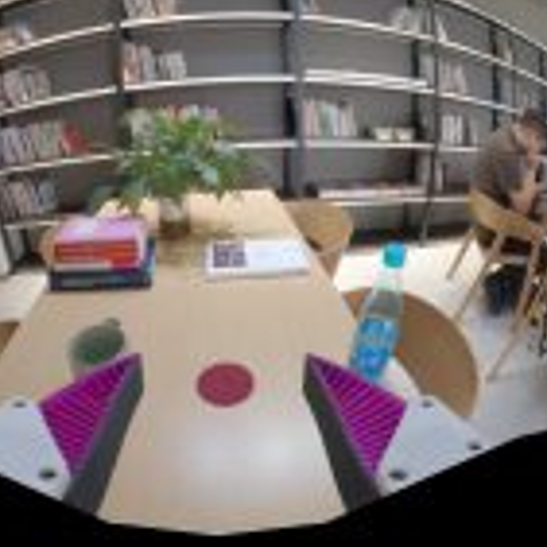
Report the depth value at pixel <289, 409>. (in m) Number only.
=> 0.467
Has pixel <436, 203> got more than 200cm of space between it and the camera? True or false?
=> True
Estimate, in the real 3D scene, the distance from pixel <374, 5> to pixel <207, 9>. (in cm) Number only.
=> 126.7
